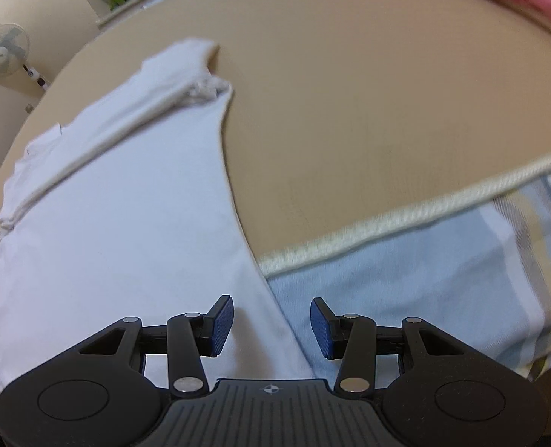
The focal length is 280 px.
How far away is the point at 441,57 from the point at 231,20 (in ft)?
1.341

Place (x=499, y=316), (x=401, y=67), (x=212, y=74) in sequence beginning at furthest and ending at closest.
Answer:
(x=212, y=74) > (x=401, y=67) > (x=499, y=316)

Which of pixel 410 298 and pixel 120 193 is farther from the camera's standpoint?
pixel 120 193

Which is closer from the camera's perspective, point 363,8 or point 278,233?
point 278,233

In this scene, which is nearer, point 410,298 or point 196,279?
point 410,298

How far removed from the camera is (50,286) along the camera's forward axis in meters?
0.238

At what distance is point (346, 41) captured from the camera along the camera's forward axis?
304 millimetres

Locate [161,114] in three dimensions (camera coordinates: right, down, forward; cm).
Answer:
(-14.1, -13.7, 31.4)

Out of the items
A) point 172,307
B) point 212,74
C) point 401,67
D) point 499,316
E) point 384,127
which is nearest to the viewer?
point 499,316

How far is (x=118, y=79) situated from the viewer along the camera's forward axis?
472 millimetres

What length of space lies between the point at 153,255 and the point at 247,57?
28.6 centimetres

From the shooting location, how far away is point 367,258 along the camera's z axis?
171 mm

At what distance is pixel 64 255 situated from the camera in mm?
251

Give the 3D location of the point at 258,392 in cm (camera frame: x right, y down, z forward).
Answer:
(-0.4, 3.7, 5.5)

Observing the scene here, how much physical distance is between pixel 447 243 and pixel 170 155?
25.6 centimetres

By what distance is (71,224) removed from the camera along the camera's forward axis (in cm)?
27.1

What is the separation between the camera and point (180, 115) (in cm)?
29.9

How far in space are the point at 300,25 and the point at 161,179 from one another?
32.4cm

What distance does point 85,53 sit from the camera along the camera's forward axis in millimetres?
923

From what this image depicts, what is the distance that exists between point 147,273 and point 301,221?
0.417ft

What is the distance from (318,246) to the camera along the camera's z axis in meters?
0.183

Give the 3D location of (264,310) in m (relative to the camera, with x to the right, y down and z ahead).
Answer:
(-0.007, 0.054, 0.170)

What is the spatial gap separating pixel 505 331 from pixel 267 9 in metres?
0.611
